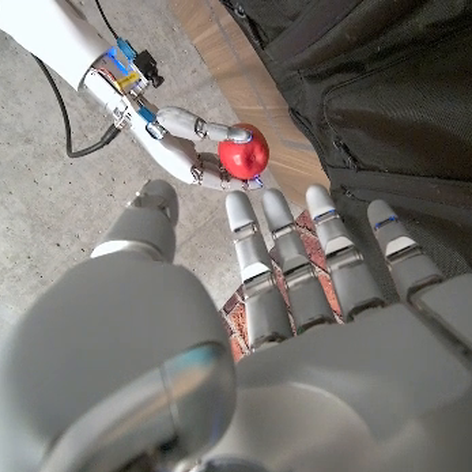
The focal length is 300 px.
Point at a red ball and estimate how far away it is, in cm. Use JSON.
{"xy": [242, 155], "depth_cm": 43.4}
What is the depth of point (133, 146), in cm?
82.4
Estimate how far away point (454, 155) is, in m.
0.18
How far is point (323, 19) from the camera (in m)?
0.19
